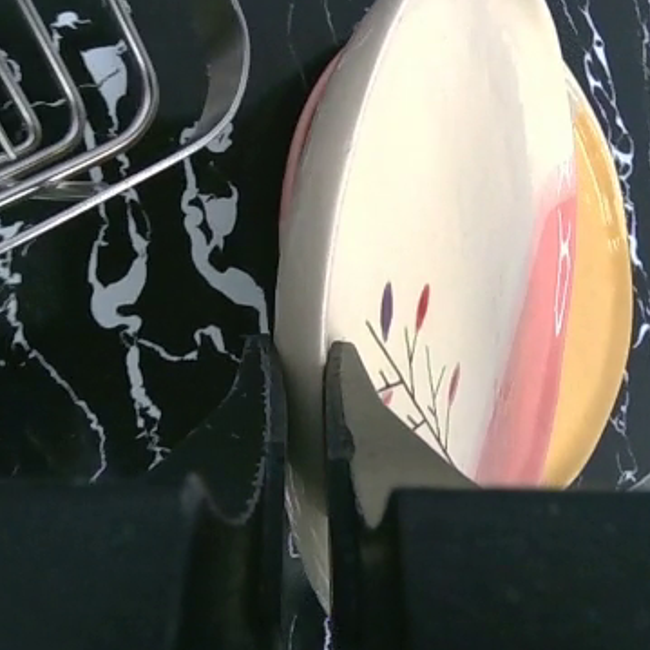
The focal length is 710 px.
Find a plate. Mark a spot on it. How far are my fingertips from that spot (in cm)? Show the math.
Where the fingertips would meet: pixel (310, 361), depth ≈ 14.9 cm
Plate: pixel (591, 370), depth ≈ 33.5 cm
Forward = object depth - fingertip depth = 33.5 - 14.9 = 18.6 cm
Right of the fingertips ≈ 13.1 cm
Down from the fingertips ≈ 2.9 cm
Distance = sqrt(forward^2 + right^2 + down^2) = sqrt(18.6^2 + 13.1^2 + 2.9^2) = 22.9 cm
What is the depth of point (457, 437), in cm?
21.2
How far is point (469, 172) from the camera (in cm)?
21.2
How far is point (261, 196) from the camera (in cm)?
26.9
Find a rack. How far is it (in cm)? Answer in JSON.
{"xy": [44, 156], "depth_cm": 22.1}
